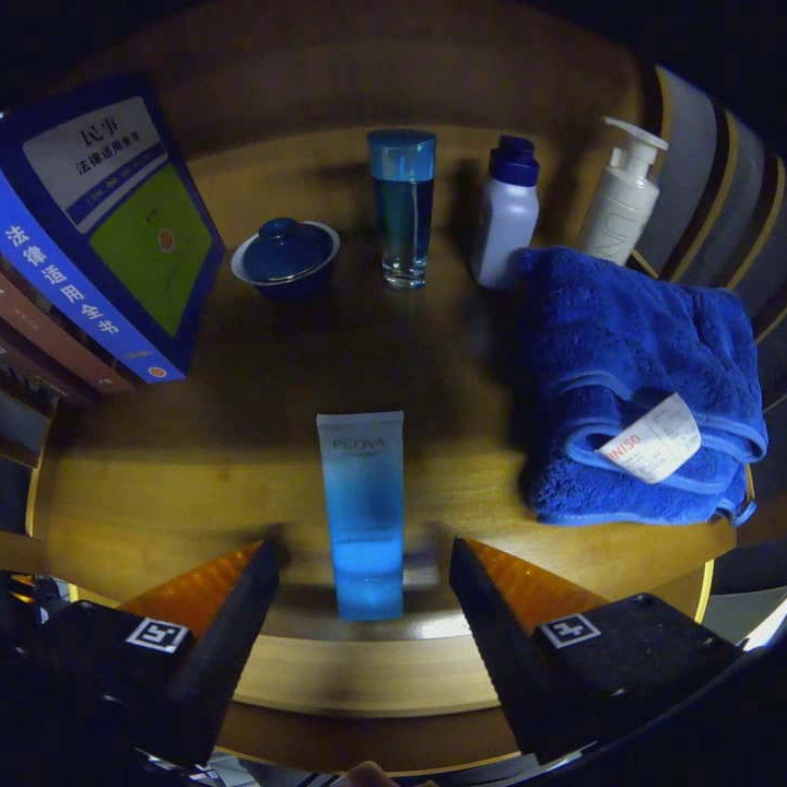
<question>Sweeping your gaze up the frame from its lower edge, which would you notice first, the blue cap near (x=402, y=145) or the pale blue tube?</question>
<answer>The pale blue tube.</answer>
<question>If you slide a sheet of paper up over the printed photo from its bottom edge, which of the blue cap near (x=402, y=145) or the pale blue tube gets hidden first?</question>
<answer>The pale blue tube.</answer>
